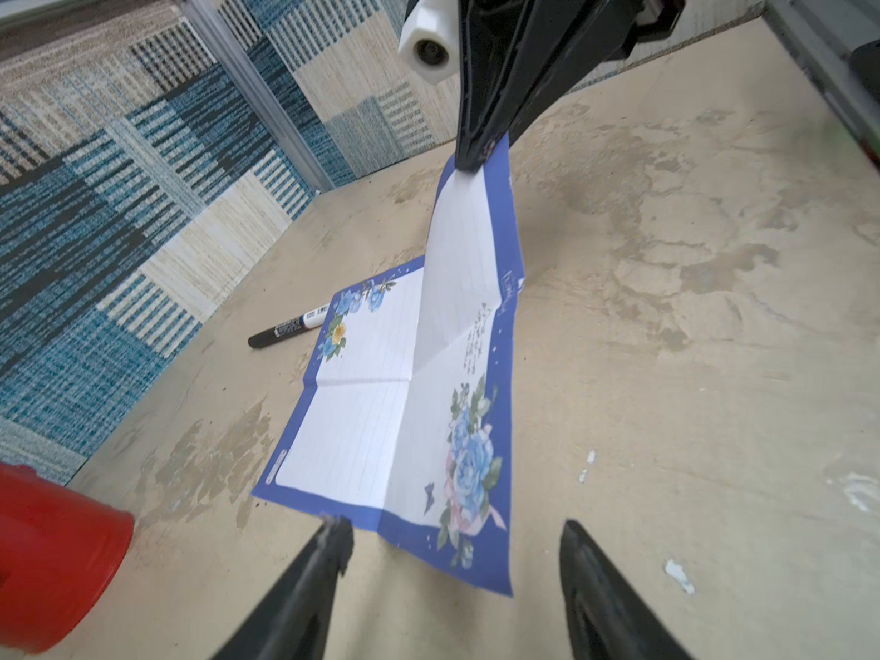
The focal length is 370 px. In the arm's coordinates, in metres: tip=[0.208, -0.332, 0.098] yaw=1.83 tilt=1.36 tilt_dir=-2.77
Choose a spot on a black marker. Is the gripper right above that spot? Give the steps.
Black marker: at (311, 321)
Spot straight below the gripper: (553, 621)
Gap right in the image ≈ -0.191 m
Gap up in the image ≈ 0.249 m
Image right, in the arm's axes = (cos(yaw), sin(yaw)) = (cos(1.83), sin(1.83)) = (-0.256, 0.967)
Image up, in the arm's axes = (-sin(yaw), cos(yaw)) = (-0.967, -0.256)
Move = gap right × image right + gap up × image up = -0.191 × (-0.256, 0.967) + 0.249 × (-0.967, -0.256) = (-0.192, -0.248) m
Target = tip + move = (0.208, -0.332) + (-0.192, -0.248) = (0.016, -0.580) m
Length of the move = √((-0.192)² + (-0.248)²) = 0.314 m
Lined up (within 0.02 m)? 0.314 ≥ 0.02, so no
